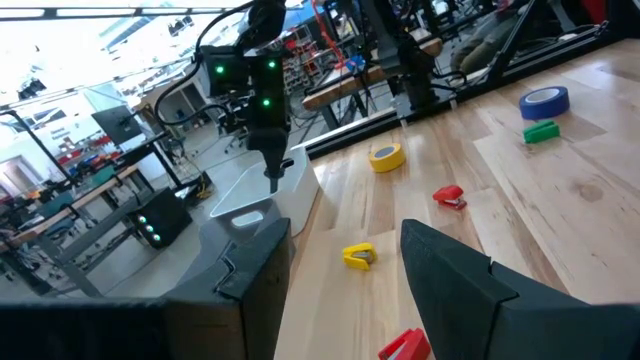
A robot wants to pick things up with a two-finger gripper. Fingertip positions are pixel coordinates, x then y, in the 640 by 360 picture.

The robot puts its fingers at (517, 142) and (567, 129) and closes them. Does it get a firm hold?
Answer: Yes

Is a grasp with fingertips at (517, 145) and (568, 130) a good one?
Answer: Yes

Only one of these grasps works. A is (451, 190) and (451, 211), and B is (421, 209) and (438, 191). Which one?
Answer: A

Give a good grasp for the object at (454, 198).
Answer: [[426, 197], [474, 201]]

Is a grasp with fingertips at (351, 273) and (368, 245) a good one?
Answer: Yes

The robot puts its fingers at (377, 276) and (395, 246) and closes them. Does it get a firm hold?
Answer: No

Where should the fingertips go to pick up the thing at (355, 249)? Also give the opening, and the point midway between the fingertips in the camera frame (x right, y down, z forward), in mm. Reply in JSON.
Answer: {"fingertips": [[338, 267], [384, 249]], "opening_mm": 59, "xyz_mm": [47, 90, 389]}

